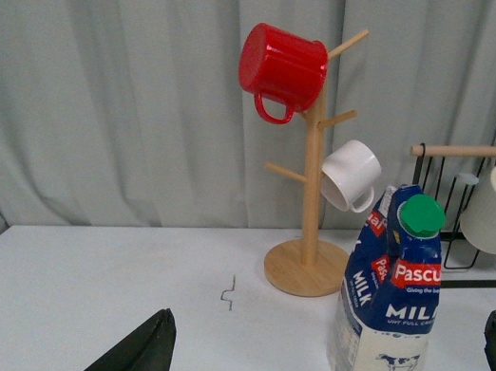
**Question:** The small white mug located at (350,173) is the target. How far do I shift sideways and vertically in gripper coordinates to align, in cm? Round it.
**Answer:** Move 7 centimeters right and 10 centimeters down.

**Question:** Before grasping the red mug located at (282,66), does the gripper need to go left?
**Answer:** yep

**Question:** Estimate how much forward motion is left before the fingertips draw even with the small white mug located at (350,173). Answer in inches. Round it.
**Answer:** I'd say 15 inches.

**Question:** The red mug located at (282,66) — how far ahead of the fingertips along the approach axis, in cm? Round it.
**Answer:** 32 centimeters or so.

